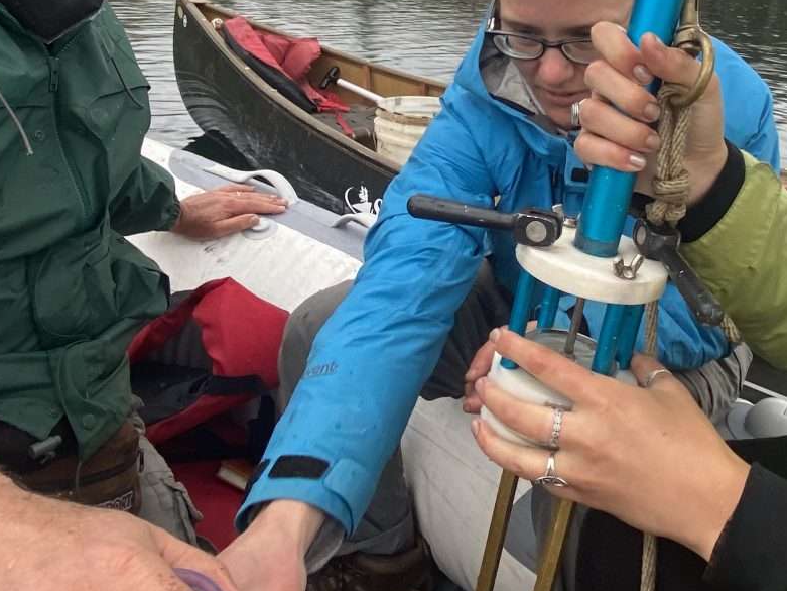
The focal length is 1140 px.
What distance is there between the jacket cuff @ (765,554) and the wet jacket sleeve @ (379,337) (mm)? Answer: 519 mm
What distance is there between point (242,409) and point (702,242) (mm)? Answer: 830 mm
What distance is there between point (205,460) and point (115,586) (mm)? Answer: 995 mm
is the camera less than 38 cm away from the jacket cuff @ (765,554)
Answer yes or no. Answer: no
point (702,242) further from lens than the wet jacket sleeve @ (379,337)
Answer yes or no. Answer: no
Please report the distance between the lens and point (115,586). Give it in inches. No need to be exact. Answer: 21 in
